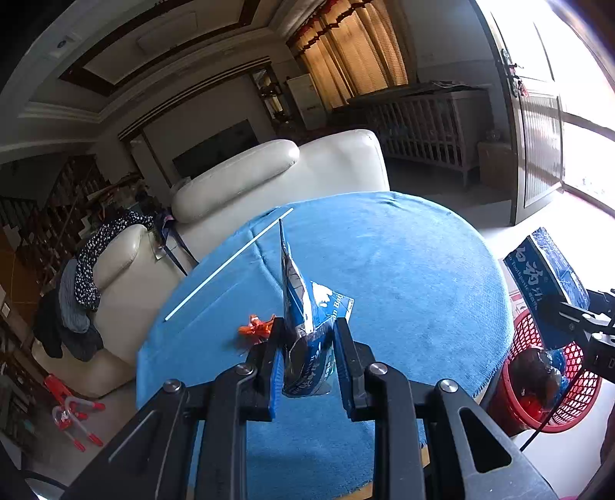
1. how about the crumpled blue foil wrapper @ <304, 308>, is it farther than 20 centimetres from the camera
Format: JSON
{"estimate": false}
2. How much further away from here is the long thin white stick @ <229, 260> than pixel <487, 404>, in centimetres? Format: JSON
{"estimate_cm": 51.6}
3. Guess how far pixel <334, 455> is from the lens. In centimetres, please. Format: JSON
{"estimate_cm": 21.0}
4. Estimate depth: the cream leather sofa @ <269, 173>. In centimetres, please. Format: JSON
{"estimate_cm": 79.4}
5. Depth check: which is nearer the camera, pixel <373, 129> or pixel <236, 404>? Format: JSON
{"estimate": "pixel <236, 404>"}
6. 50 centimetres: is pixel <316, 193> farther than that from the camera? Format: JSON
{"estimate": true}
